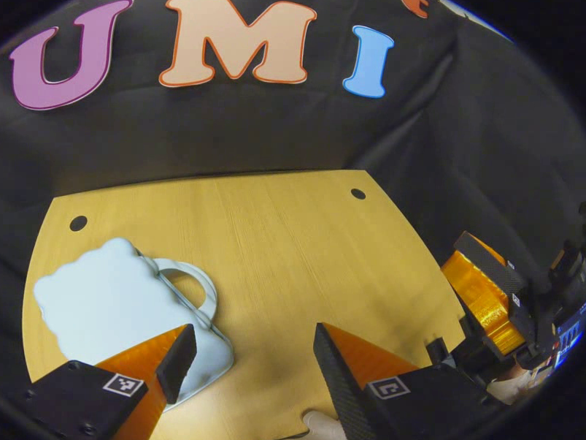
- closer to viewer the spot at pixel (238,389) vs the wooden table near (289,259): The spot at pixel (238,389).
- the spot at pixel (279,387) distance to camera: 30.4 centimetres.
- the spot at pixel (238,389) / the wooden table near (289,259) distance: 32.1 centimetres.
- camera range to the spot at pixel (236,322): 37.5 centimetres.
- farther of the spot at pixel (213,202) and the spot at pixel (184,111): The spot at pixel (213,202).
- the spot at pixel (260,72) depth: 42.2 centimetres.
